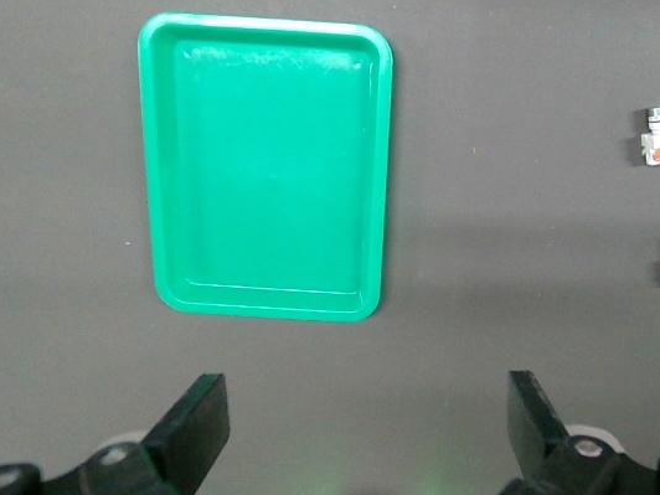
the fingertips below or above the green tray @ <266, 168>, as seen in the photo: Below
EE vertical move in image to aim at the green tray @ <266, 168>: Up
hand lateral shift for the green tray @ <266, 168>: Left: 143 mm
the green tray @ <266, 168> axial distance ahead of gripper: 395 mm
